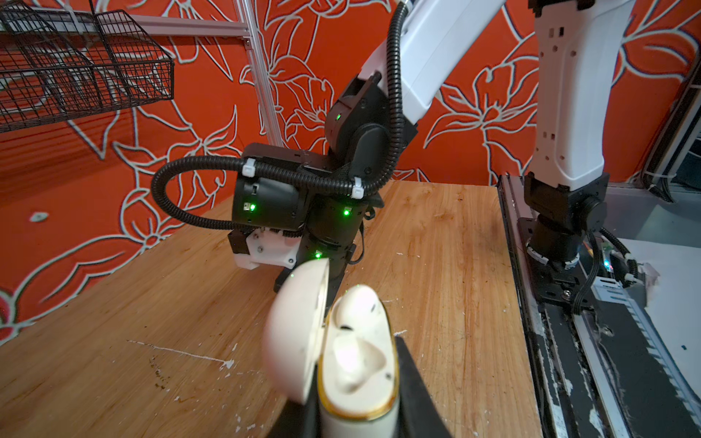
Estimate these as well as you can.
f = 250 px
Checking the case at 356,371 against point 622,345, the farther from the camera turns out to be point 622,345.
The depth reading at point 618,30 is 23 cm.
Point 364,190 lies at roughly 22 cm from the camera.
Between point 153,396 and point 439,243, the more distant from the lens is point 439,243.
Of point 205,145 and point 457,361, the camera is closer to point 457,361.
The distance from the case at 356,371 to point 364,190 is 17 cm.
